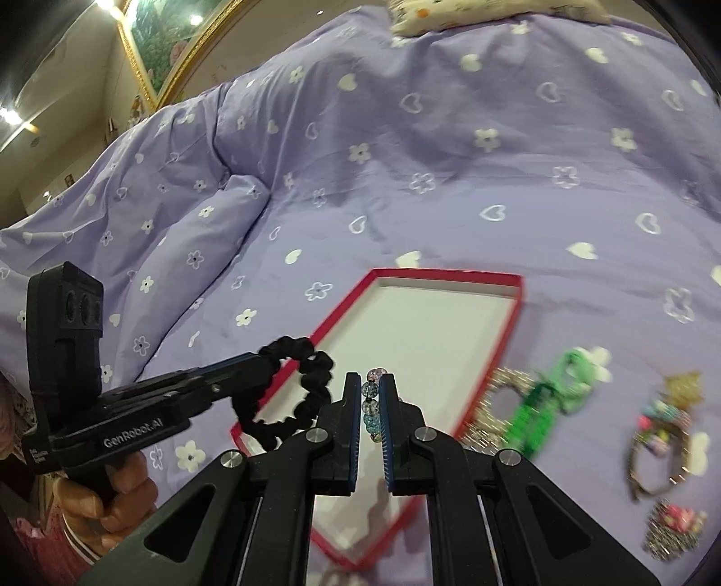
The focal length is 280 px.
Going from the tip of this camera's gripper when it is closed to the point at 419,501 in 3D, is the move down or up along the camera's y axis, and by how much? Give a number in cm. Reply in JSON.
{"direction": "down", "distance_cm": 9.5}

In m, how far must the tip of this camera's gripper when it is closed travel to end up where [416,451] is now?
0.055

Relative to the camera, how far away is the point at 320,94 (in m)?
0.427

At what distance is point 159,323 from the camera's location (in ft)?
1.659

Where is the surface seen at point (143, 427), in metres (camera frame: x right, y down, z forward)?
(-0.092, 0.049, 0.079)

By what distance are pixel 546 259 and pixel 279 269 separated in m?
0.444

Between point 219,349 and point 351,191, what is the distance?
37.7 centimetres

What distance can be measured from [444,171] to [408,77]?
0.185 metres

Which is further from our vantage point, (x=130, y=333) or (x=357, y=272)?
(x=130, y=333)

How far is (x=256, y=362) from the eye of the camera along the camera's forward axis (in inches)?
6.37

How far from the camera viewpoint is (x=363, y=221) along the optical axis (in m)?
0.477

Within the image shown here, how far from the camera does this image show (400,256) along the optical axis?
403 mm

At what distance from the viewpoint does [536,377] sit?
0.642ft

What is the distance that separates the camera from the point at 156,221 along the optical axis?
0.607 meters

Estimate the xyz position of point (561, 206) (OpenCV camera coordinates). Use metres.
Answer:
(0.267, -0.141, 0.292)

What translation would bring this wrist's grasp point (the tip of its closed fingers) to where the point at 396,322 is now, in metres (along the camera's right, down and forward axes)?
(0.034, -0.022, 0.187)

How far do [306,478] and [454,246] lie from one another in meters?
0.349

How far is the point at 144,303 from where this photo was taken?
486 mm

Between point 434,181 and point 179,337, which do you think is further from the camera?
point 179,337

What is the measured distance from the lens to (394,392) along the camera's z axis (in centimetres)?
10.7

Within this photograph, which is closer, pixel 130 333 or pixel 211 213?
pixel 130 333

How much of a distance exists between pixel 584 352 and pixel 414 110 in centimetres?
43.5

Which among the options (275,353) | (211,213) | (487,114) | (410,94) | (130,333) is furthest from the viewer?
(211,213)

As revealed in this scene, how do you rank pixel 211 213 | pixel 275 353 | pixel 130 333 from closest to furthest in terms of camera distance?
1. pixel 275 353
2. pixel 130 333
3. pixel 211 213

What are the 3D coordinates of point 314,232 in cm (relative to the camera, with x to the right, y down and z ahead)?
(-10.4, -15.4, 53.6)

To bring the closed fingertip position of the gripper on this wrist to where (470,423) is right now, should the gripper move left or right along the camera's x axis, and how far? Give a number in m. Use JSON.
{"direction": "right", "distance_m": 0.076}

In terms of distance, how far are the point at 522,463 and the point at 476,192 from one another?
411 millimetres
